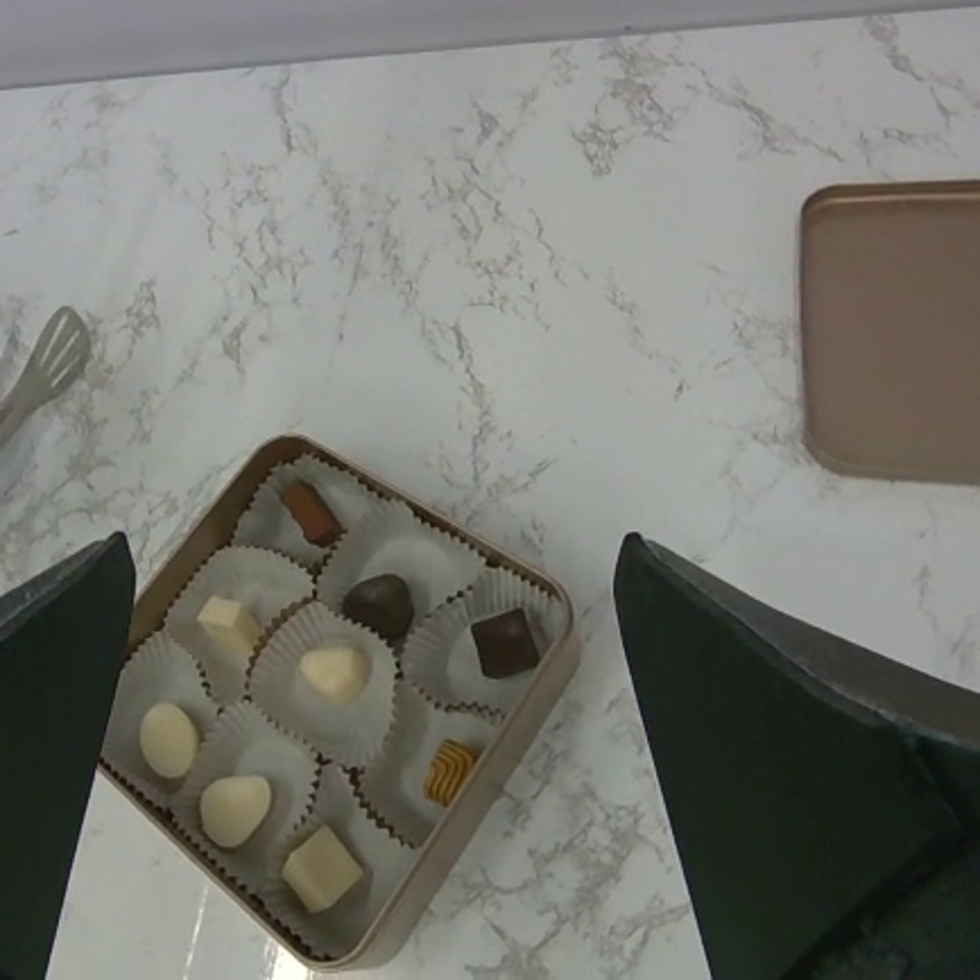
The arm's lateral step to align the jaws with the tan box @ (499, 763) is 53 mm right.
The chocolate @ (508, 650) sits 281 mm from the gripper's fingertips.
Lining my fingers up with the tray @ (956, 329) takes a sideways move of 303 mm right.
The remaining forward travel before the fingers are even with the tan box @ (499, 763) is 57 mm.
